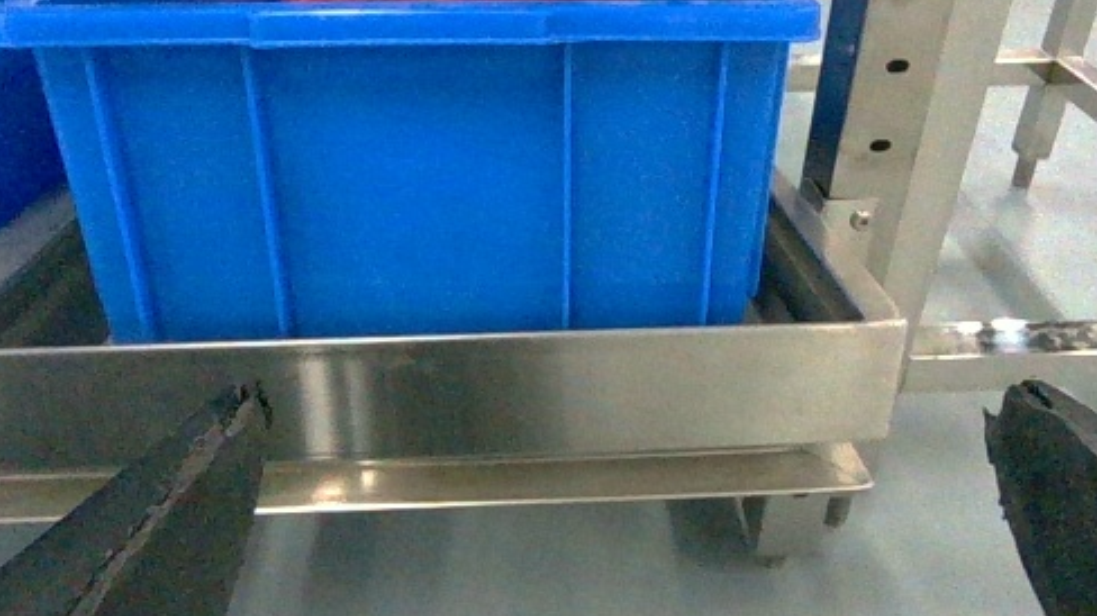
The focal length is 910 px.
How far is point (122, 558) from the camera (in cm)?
7.1
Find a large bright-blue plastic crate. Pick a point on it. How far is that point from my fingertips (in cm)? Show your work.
Where the fingertips would meet: pixel (621, 406), depth ≈ 10.1 cm
Large bright-blue plastic crate: pixel (378, 167), depth ≈ 39.7 cm
Ahead = object depth - fingertip depth = 39.7 - 10.1 = 29.6 cm
Right of the fingertips ≈ -8.0 cm
Down from the fingertips ≈ -3.8 cm
Distance = √(ahead² + right² + down²) = √(29.6² + (-8.0)² + (-3.8)²) = 30.9 cm
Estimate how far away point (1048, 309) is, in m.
1.03
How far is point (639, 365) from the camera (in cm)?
41.7
